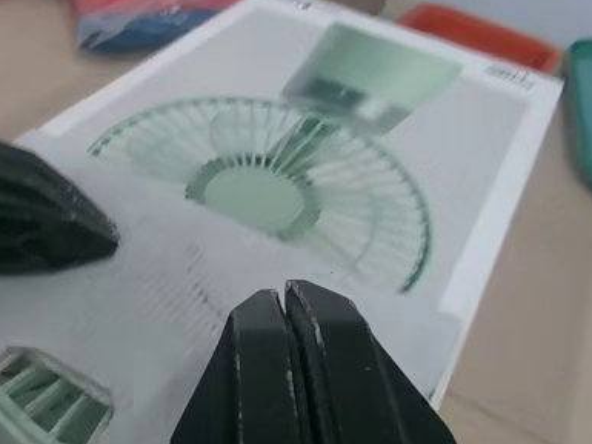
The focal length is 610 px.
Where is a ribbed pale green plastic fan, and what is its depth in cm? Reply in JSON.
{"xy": [285, 171], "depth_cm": 20.1}
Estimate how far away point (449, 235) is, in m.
0.186
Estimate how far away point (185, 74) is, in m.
0.236
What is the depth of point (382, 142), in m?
0.217
